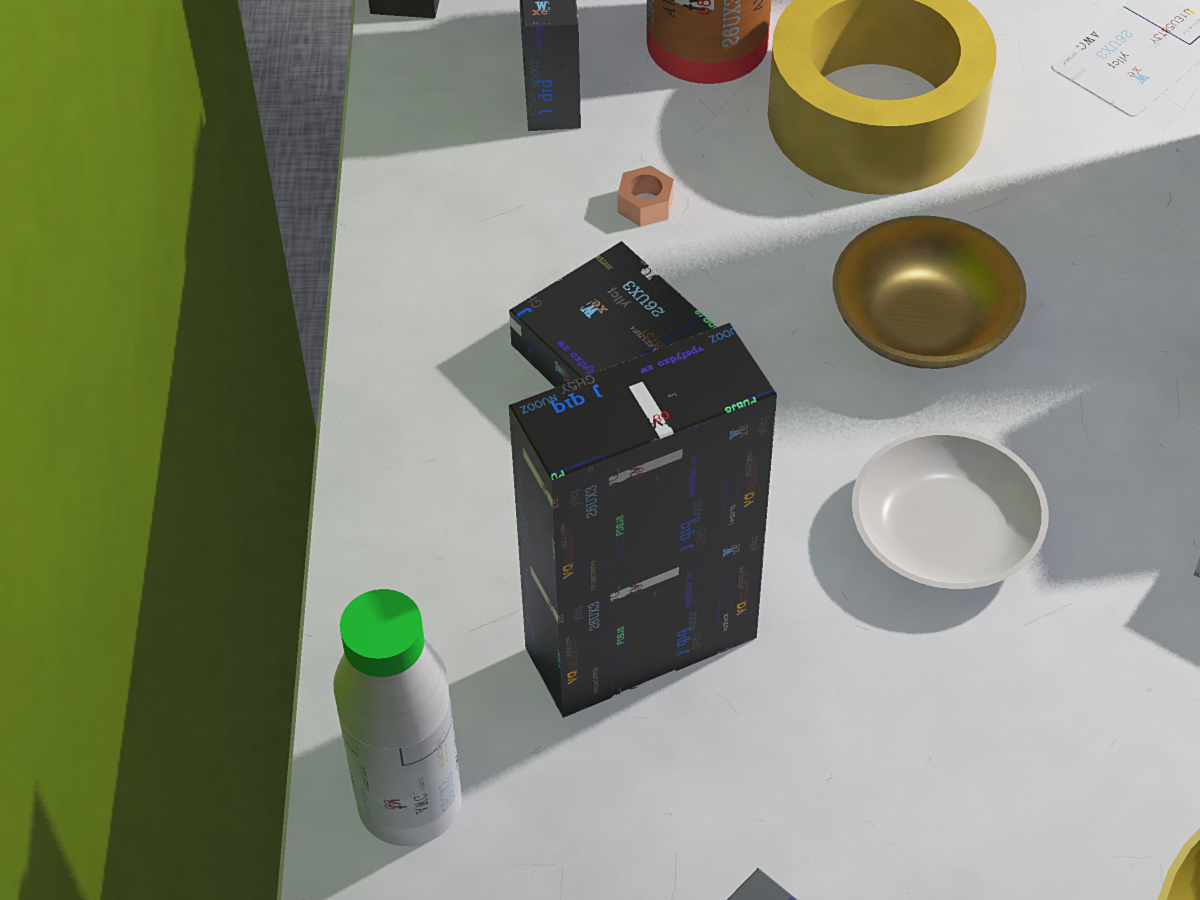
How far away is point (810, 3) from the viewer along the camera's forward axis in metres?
1.152

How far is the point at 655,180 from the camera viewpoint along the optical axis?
1.130 meters

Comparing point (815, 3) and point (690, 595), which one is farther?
point (815, 3)

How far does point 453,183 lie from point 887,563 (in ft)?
1.032

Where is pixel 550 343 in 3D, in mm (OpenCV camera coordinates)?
(-23, -49, 1046)

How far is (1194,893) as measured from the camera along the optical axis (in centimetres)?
87.3

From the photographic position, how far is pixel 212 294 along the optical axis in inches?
50.22

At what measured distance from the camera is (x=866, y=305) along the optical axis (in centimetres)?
108.6

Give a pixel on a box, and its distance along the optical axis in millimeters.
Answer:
(551, 63), 1129 millimeters

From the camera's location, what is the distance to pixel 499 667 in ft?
3.195

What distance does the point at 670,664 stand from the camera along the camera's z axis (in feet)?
3.163

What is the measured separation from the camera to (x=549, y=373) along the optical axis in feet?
3.481

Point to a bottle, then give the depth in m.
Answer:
(396,721), 0.847 m

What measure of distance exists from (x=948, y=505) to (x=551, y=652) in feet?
0.670

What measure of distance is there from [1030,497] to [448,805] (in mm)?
295

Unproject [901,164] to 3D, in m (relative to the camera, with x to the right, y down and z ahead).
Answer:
(0.148, -0.141, 1.121)

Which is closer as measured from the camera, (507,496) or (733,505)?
(733,505)

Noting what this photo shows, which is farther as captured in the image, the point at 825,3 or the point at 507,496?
the point at 825,3

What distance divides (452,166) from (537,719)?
32.6cm
